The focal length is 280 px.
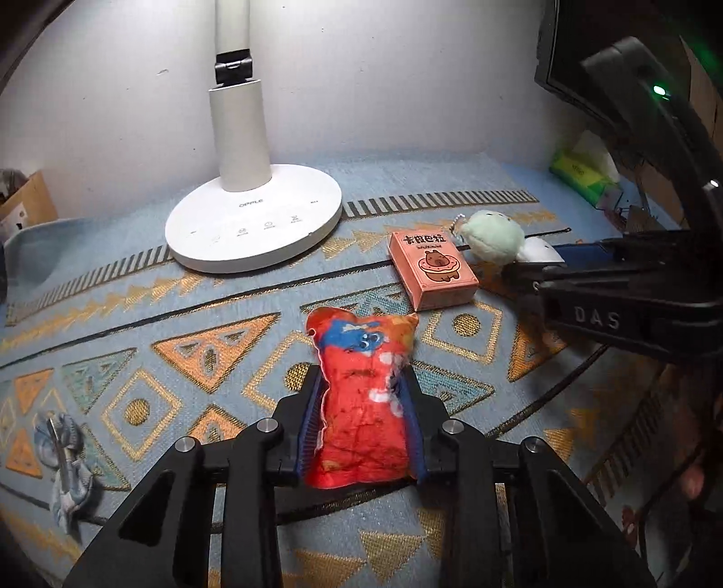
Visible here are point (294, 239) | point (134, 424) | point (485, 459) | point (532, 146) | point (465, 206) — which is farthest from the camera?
point (532, 146)

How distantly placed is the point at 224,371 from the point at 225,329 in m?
0.027

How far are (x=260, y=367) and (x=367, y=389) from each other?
6.2 centimetres

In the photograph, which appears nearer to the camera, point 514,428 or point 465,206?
point 514,428

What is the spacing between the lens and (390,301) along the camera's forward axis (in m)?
0.165

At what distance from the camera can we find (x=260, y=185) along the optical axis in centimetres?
22.2

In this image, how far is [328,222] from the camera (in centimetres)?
19.1

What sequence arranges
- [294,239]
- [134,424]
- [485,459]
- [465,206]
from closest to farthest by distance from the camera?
[485,459]
[134,424]
[294,239]
[465,206]

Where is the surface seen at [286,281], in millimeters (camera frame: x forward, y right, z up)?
(171, -45, 13)

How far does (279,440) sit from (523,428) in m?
0.118

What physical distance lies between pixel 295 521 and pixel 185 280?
164 millimetres

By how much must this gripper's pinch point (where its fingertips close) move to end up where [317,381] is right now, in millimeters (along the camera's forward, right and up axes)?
(-27, -15, 4)

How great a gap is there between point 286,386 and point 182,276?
0.117 meters

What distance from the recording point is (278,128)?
9.68 inches

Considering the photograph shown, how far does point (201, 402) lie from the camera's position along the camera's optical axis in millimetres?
116

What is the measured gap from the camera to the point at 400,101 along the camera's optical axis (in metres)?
0.262

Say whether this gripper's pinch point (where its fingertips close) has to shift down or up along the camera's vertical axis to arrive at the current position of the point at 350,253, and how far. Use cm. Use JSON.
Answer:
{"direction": "up", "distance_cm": 6.9}

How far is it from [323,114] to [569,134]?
18.53 inches

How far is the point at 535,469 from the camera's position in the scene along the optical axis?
55mm

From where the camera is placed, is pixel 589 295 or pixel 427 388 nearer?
pixel 589 295

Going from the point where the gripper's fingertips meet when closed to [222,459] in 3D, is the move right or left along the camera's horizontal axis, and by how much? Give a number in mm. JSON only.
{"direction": "left", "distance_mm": 41}

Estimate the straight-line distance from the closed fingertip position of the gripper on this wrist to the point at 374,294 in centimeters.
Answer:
5.5

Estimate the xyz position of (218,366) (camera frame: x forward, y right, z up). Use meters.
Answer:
(0.130, -0.073, -0.034)

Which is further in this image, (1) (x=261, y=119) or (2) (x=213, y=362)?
(1) (x=261, y=119)

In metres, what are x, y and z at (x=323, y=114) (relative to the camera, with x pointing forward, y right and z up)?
(0.250, -0.038, 0.204)

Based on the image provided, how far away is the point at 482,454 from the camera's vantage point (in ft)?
0.206

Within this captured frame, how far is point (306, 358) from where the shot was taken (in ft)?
0.451
